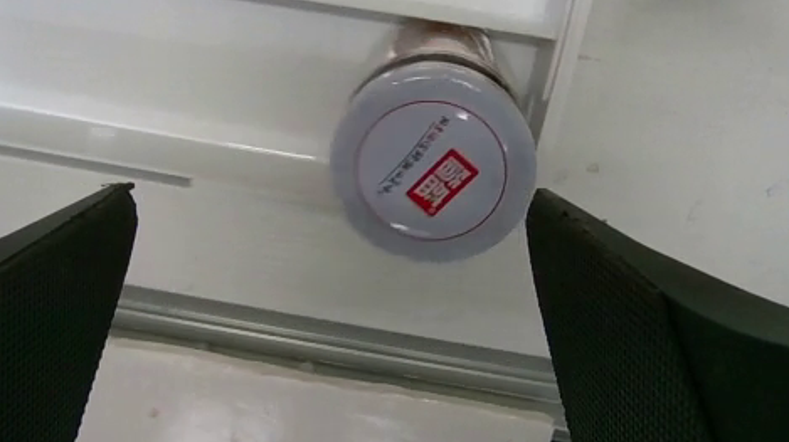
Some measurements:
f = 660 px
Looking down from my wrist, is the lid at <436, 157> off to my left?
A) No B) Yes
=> A) No
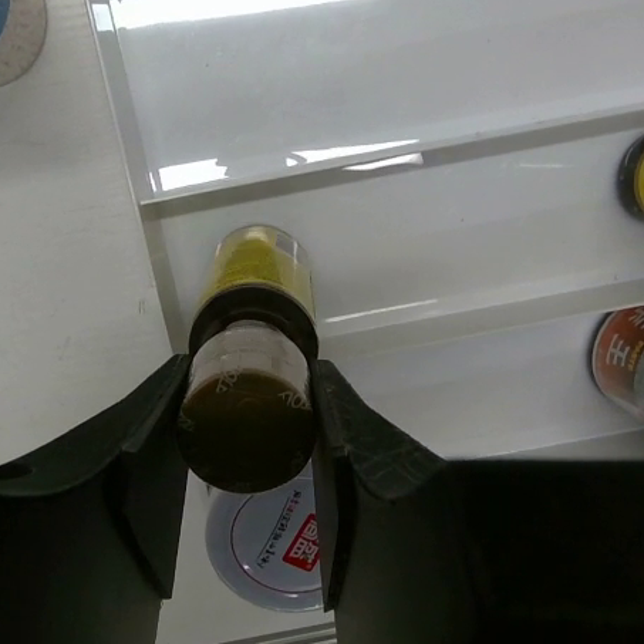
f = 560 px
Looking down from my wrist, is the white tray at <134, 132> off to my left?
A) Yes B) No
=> A) Yes
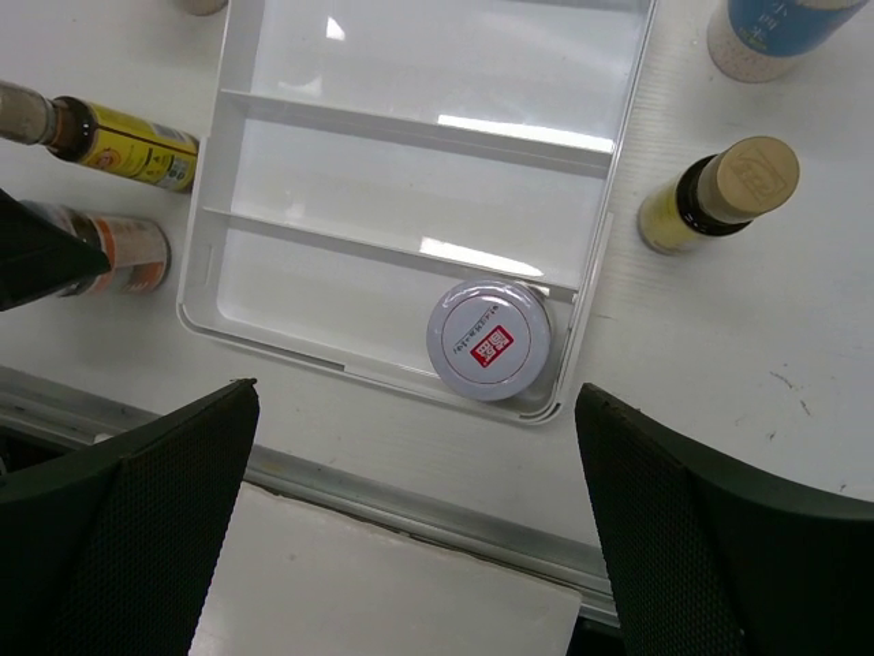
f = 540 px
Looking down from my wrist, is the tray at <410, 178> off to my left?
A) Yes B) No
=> A) Yes
